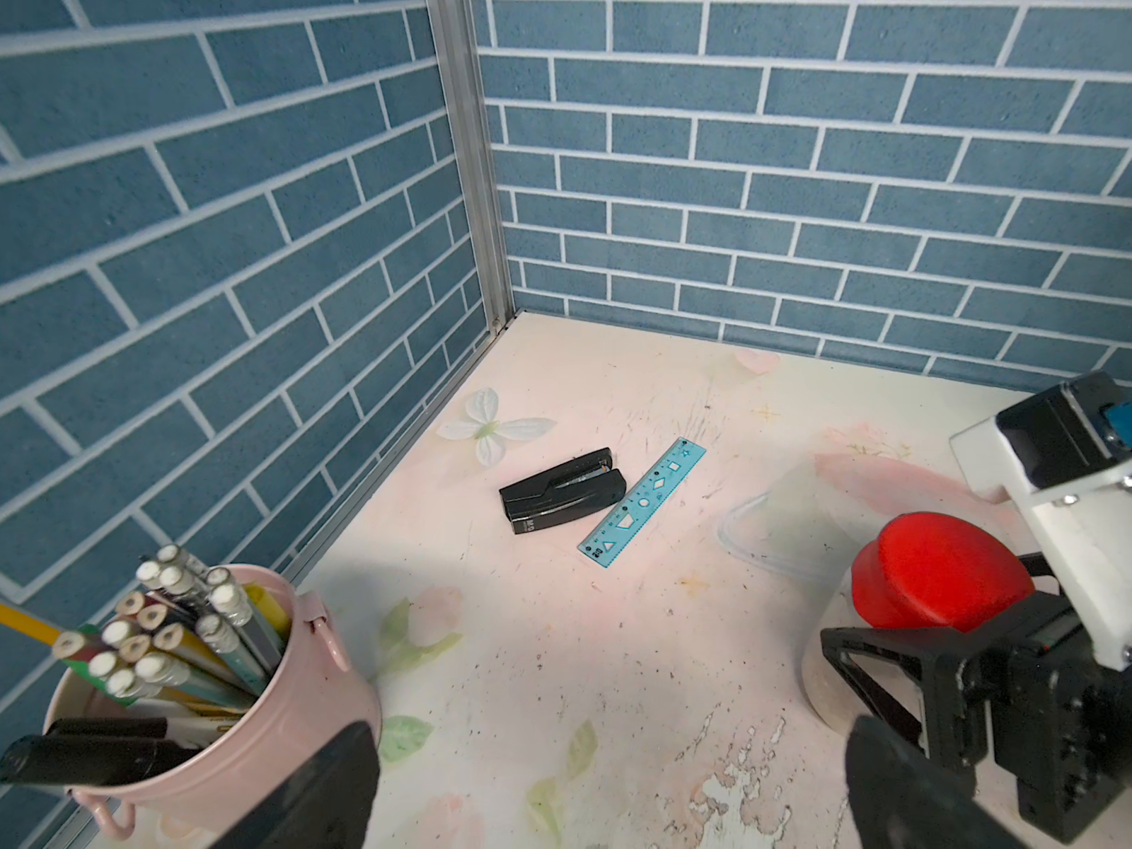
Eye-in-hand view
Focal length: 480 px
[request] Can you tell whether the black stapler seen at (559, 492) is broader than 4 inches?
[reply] no
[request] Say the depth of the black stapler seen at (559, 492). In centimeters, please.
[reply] 39.1 centimeters
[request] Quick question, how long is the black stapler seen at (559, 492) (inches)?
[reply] 3.9 inches
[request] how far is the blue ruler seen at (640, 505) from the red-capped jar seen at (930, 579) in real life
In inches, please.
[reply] 9.1 inches
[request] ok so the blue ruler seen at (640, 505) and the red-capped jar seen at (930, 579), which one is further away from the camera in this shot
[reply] the blue ruler
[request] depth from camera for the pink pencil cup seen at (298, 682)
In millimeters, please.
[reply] 220 millimeters
